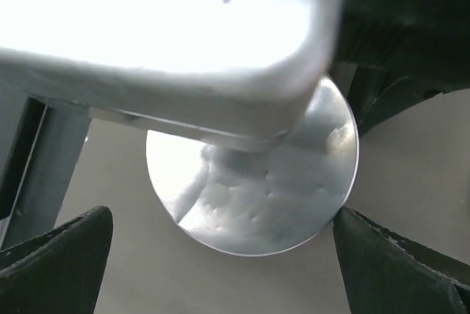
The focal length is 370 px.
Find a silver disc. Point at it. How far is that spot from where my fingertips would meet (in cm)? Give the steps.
Where the fingertips would meet: pixel (221, 219), depth ≈ 14.9 cm
Silver disc: pixel (246, 204), depth ≈ 14.3 cm
Ahead = object depth - fingertip depth = 14.3 - 14.9 = -0.6 cm
Right of the fingertips ≈ 1.0 cm
Down from the fingertips ≈ -0.7 cm
Straight-line distance = sqrt(ahead^2 + right^2 + down^2) = sqrt((-0.6)^2 + 1.0^2 + (-0.7)^2) = 1.4 cm
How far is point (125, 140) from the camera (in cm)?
21.6
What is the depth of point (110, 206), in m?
0.222
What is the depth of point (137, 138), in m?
0.214
